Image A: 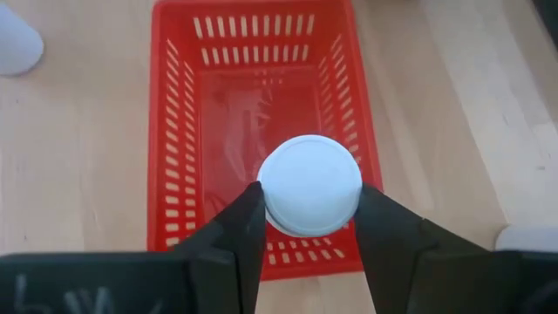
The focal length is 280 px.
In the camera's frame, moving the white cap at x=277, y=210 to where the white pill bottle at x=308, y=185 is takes 11 mm to the right, 9 mm up and 0 mm back.
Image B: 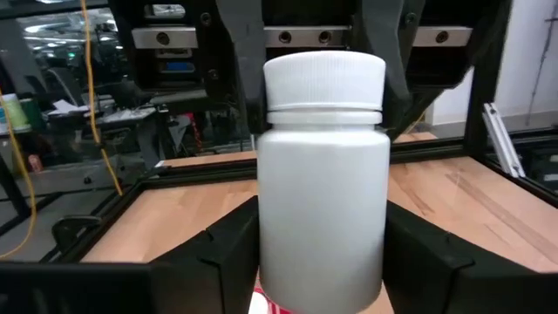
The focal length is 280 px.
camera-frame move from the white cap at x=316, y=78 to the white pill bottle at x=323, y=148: 1 mm to the right, 18 mm down and 1 mm back
